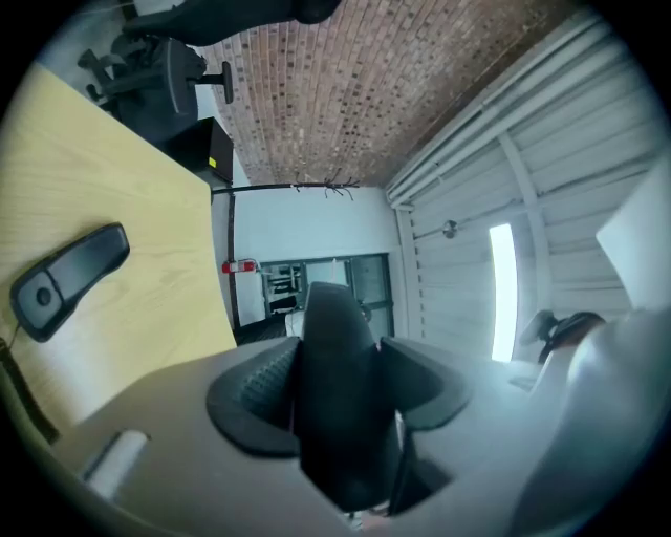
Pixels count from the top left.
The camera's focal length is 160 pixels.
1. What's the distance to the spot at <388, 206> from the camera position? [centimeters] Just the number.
257.3
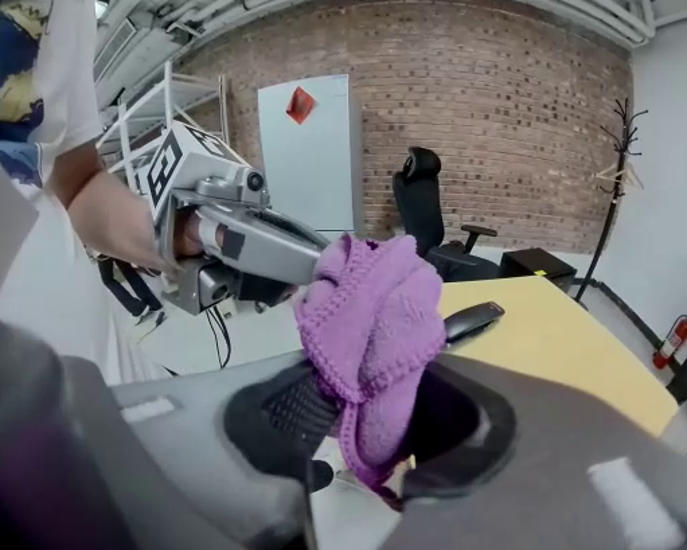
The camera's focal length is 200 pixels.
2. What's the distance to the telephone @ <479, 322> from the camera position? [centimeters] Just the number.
34.8
